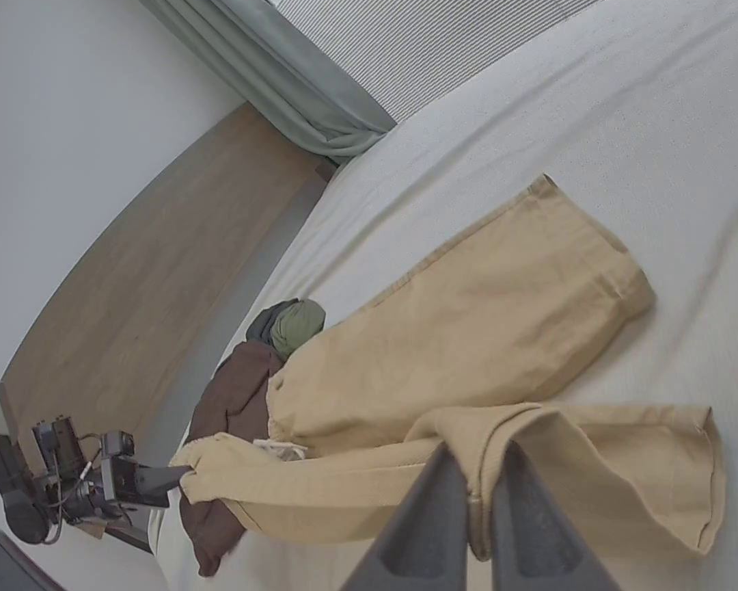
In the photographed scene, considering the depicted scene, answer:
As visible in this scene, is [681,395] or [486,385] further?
[486,385]

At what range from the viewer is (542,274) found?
26.7cm

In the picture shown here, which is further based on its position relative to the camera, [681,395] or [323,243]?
[323,243]

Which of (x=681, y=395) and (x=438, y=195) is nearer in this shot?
(x=681, y=395)

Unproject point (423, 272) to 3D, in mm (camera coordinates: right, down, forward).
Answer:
(66, -28, 435)

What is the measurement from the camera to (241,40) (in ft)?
3.616

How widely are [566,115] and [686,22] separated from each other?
261mm

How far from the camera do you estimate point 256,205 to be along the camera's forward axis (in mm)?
1245

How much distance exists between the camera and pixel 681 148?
213 mm

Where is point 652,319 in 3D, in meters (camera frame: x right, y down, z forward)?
(0.177, 0.020, 0.178)

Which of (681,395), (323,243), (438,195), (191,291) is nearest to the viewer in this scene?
(681,395)

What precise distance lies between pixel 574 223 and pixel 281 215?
115.2 centimetres

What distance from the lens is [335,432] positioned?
349mm

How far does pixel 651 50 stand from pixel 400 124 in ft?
3.170

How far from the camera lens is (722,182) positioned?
6.57 inches

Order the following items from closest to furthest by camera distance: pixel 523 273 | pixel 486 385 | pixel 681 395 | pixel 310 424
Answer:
pixel 681 395
pixel 486 385
pixel 523 273
pixel 310 424

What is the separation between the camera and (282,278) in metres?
0.994

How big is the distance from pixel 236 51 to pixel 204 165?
0.435m

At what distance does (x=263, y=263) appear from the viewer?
1213 mm

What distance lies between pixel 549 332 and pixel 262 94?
1377 mm

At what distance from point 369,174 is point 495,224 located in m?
0.696

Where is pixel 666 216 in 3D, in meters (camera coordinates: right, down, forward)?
(0.223, -0.057, 0.200)

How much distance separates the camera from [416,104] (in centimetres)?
122.2
